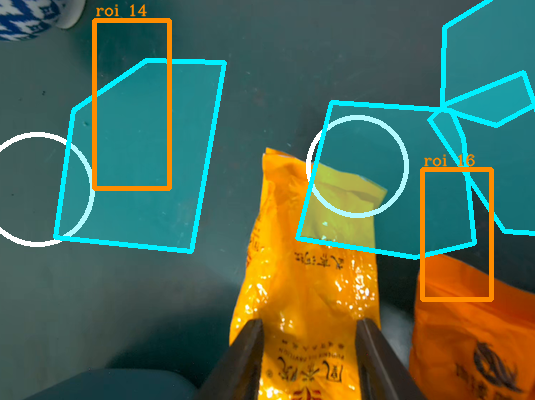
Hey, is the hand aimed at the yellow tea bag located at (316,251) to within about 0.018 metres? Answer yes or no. No
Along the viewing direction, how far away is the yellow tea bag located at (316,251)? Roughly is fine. 0.09 metres
